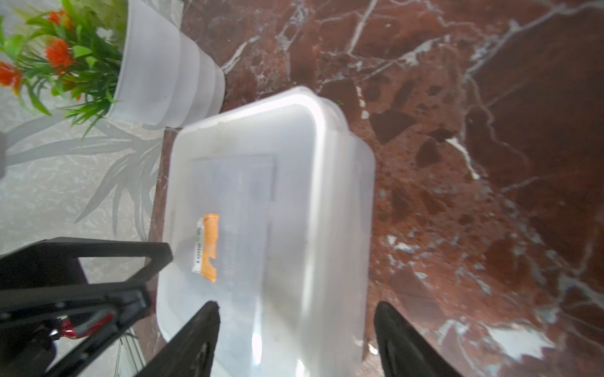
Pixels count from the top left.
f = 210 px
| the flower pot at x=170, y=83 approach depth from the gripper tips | 8 inches. |
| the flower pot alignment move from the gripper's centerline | Left: 6 inches, then up: 3 inches. |
